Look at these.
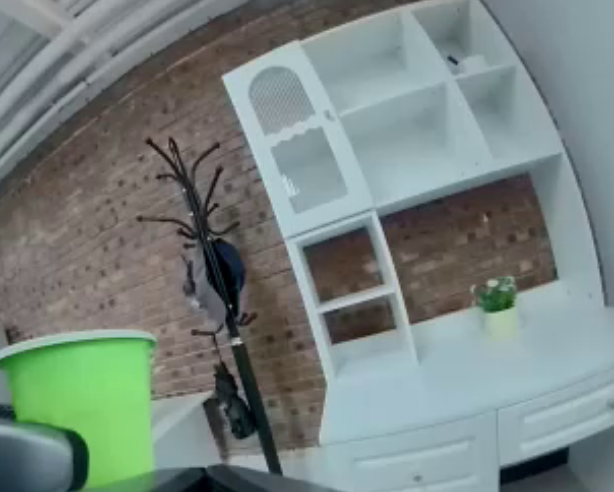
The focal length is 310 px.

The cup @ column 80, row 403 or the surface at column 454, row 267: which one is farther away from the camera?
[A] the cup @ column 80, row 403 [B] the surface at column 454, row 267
B
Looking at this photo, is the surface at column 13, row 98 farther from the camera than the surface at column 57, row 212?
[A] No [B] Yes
A
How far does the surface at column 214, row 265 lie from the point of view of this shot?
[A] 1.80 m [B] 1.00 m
B
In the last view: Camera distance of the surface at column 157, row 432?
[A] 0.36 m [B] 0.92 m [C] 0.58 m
B
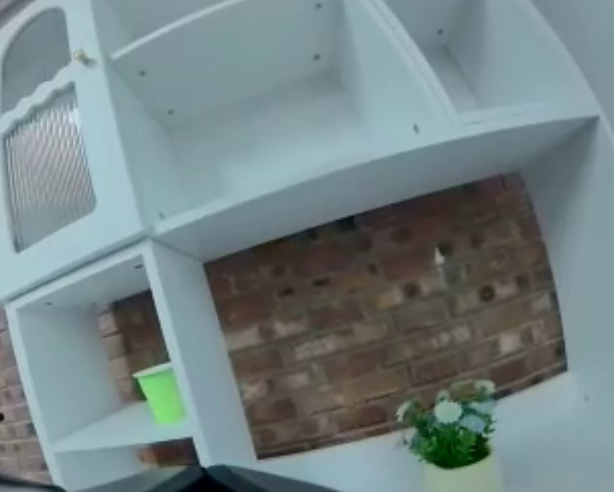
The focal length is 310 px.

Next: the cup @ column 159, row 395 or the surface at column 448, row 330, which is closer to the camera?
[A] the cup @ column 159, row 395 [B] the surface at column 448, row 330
A
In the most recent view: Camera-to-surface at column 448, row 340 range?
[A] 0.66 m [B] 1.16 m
A
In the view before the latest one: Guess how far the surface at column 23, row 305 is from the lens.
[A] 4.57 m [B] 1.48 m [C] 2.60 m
B
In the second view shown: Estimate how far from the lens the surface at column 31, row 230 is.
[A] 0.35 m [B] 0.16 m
A
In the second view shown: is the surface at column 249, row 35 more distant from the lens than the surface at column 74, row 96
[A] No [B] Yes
B
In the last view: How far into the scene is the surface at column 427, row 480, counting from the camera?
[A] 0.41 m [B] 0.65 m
A
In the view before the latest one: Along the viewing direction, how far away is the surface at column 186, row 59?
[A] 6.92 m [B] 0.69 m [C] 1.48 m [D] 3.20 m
C
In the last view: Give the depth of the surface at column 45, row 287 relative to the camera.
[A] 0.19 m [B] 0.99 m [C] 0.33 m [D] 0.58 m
C
